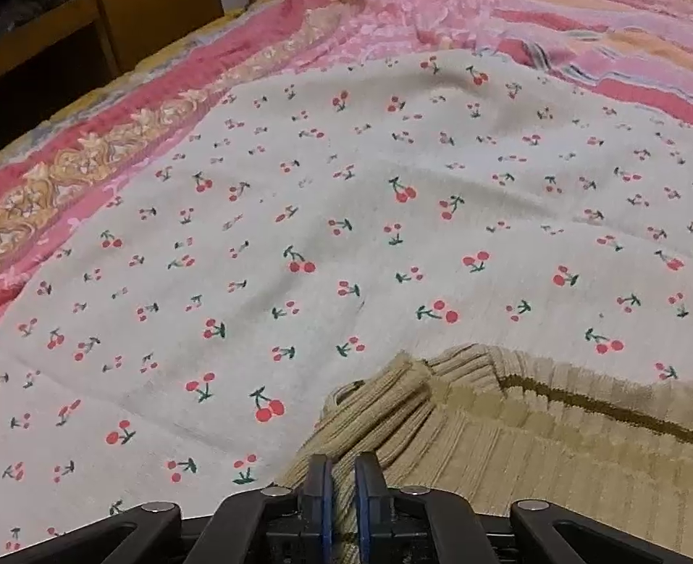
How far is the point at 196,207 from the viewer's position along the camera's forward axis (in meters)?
0.366

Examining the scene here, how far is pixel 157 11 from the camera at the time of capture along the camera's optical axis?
1.091 m

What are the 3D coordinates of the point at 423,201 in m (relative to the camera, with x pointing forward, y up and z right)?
(0.307, 0.047, 0.044)

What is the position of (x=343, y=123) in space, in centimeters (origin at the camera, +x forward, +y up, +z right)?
(40.5, 12.2, -0.2)

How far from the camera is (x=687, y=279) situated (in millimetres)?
249

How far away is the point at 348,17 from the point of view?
0.664 meters

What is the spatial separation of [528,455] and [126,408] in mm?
178

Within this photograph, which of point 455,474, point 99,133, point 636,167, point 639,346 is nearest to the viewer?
point 455,474

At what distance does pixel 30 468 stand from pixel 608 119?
1.460 ft

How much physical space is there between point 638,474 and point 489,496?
0.192 feet

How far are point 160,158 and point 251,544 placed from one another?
1.307 ft

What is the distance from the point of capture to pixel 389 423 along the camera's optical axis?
159 mm

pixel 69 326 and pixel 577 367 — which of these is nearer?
pixel 577 367

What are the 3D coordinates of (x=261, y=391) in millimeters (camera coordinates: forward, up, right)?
(227, -46, -37)

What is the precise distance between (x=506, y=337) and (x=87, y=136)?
1.435 feet

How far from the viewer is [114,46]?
3.394ft

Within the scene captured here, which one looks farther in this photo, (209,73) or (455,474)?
(209,73)

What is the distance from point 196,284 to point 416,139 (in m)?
0.170

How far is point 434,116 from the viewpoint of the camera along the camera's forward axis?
0.368m

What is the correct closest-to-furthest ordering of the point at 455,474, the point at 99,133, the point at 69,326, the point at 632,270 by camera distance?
1. the point at 455,474
2. the point at 632,270
3. the point at 69,326
4. the point at 99,133

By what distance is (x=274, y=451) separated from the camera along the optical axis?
204mm

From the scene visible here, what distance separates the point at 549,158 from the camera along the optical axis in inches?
13.21

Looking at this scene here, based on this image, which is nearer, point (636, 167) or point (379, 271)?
point (379, 271)
